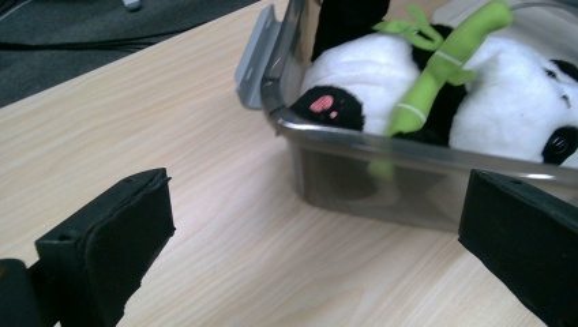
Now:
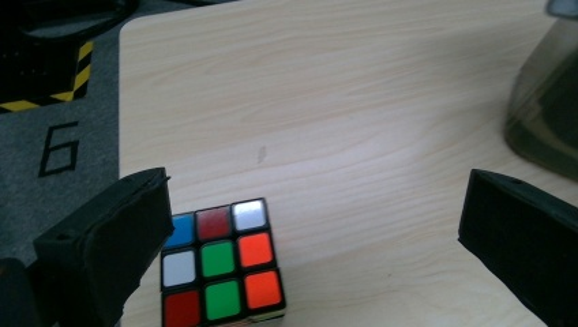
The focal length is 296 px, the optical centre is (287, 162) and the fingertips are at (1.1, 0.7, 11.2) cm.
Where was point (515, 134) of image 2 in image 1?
[302, 181]
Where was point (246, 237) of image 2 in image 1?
out of view
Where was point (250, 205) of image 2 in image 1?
out of view
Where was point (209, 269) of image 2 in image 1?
out of view
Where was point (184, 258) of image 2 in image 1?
out of view
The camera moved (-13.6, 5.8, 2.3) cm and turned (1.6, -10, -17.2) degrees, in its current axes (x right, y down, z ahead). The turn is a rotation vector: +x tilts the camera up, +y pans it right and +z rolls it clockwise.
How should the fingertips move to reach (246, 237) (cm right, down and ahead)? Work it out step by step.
Match in image 1: out of view, so can't triangulate
Depth by eye ≈ 14.6 cm
Right of the camera = (x - centre x) · depth / focal length = (246 - 287) · 14.6 / 296 = -2.0 cm
Down from the camera = (y - centre y) · depth / focal length = (237 - 162) · 14.6 / 296 = 3.7 cm
From the fingertips = (right, down, depth) - fingertips = (-2.0, 3.7, 14.6) - (1.1, 0.7, 11.2) = (-3.1, 3.0, 3.4) cm
Would the fingertips close on that exact spot? no
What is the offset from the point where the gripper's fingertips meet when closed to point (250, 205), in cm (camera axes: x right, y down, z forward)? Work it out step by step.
Match in image 1: out of view, so can't triangulate
Depth by eye ≈ 15.4 cm
Right of the camera = (x - centre x) · depth / focal length = (250 - 287) · 15.4 / 296 = -1.9 cm
Down from the camera = (y - centre y) · depth / focal length = (205 - 162) · 15.4 / 296 = 2.2 cm
From the fingertips = (right, down, depth) - fingertips = (-1.9, 2.2, 15.4) - (1.1, 0.7, 11.2) = (-3.0, 1.5, 4.2) cm
Would the fingertips close on that exact spot? no
